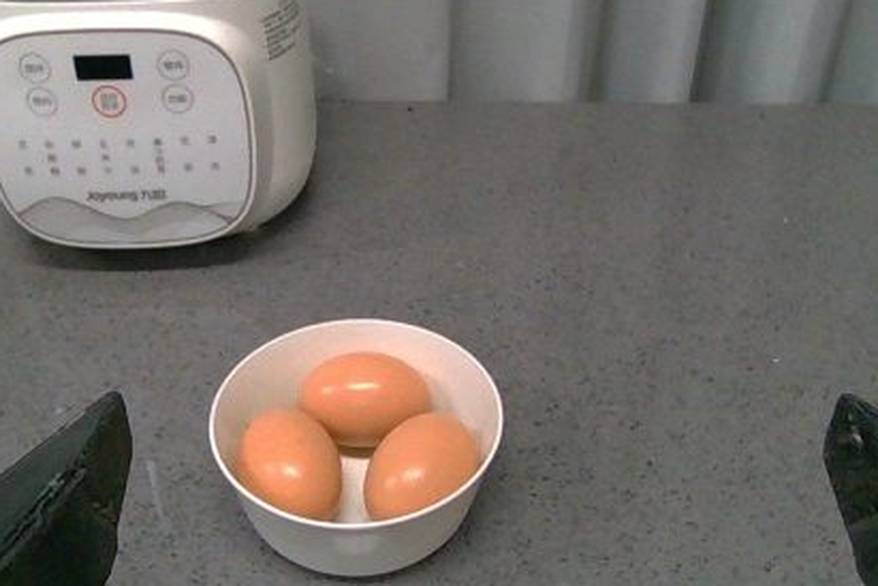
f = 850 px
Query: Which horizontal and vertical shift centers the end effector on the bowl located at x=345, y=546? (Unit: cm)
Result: 2.6cm to the left, 19.1cm down
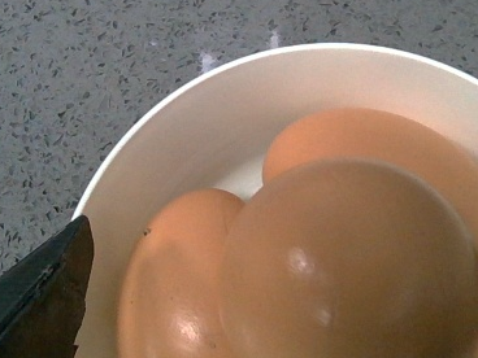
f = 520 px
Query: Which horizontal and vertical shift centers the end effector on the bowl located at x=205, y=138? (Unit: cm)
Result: 1.9cm to the left, 0.1cm up
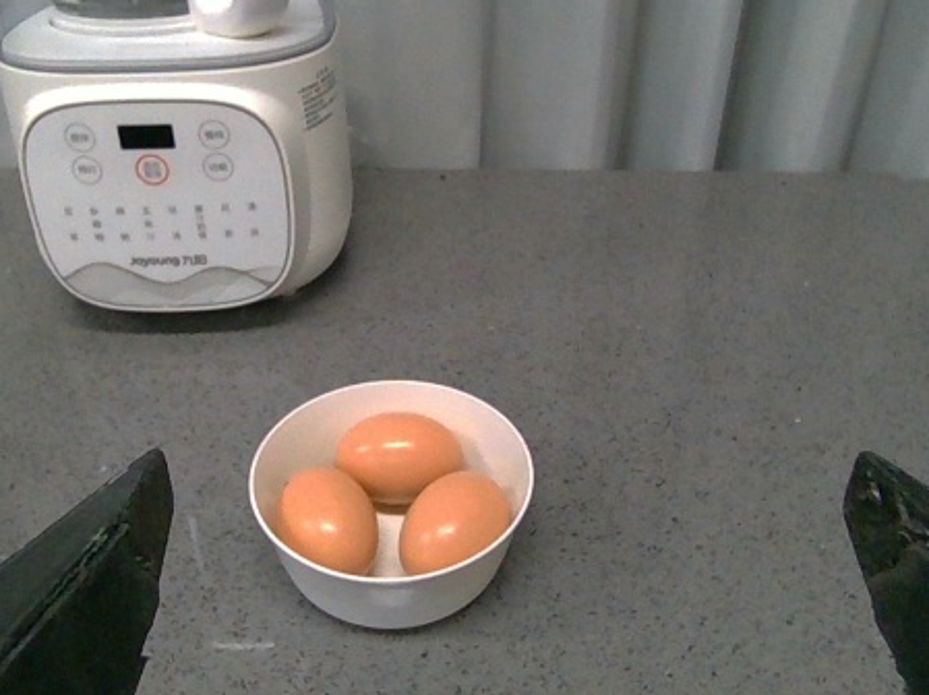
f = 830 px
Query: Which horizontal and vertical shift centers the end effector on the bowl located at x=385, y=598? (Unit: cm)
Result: 2.4cm to the left, 19.1cm down
